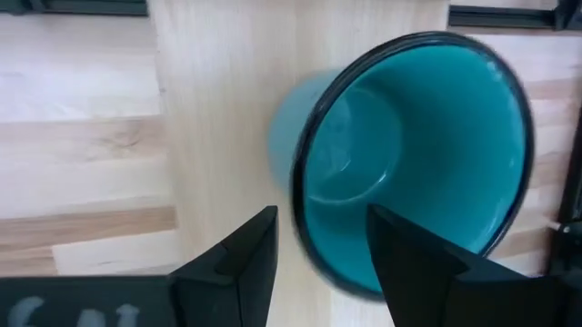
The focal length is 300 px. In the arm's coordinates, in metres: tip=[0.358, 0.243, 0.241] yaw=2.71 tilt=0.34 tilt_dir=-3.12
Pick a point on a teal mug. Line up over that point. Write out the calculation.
Teal mug: pixel (429, 157)
Where the gripper would land: (266, 168)
Error right in the image ≈ 0.085 m
Error up in the image ≈ 0.011 m
Image right, in the arm's axes = (cos(yaw), sin(yaw)) = (cos(2.71), sin(2.71)) = (-0.908, 0.418)
Image up, in the arm's axes = (-sin(yaw), cos(yaw)) = (-0.418, -0.908)
Move = error right · image right + error up · image up = 0.085 · (-0.908, 0.418) + 0.011 · (-0.418, -0.908) = (-0.082, 0.026) m
Goal = tip + move = (0.358, 0.243) + (-0.082, 0.026) = (0.276, 0.269) m
Distance to move = √((-0.082)² + 0.026²) = 0.086 m
Lined up already (within 0.02 m)? 0.086 ≥ 0.02, so no
